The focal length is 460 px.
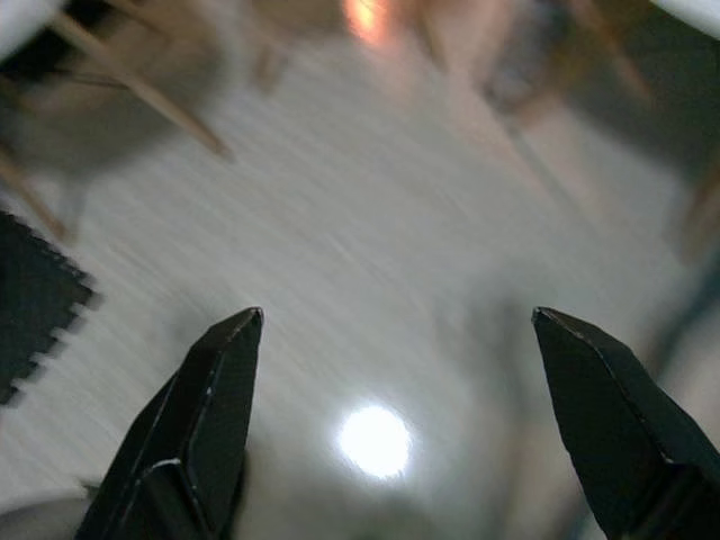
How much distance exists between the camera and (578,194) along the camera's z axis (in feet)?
2.756

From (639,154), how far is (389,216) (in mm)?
481

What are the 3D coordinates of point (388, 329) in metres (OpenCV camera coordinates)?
(0.050, 0.113, 0.791)

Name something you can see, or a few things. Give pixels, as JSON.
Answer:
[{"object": "chair legs", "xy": [145, 92]}]

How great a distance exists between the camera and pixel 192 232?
2.904 feet

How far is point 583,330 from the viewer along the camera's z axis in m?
0.092

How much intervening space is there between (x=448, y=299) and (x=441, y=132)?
1.079 ft

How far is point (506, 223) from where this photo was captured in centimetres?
83.5

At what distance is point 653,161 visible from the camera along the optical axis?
0.846 m

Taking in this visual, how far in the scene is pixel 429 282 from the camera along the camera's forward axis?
0.813m

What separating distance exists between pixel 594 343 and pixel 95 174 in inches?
42.48

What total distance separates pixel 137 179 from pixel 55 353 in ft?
1.221

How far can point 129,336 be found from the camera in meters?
0.845

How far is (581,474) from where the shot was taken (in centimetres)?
8.8

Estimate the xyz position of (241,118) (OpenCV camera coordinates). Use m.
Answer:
(-0.246, -0.301, 0.946)
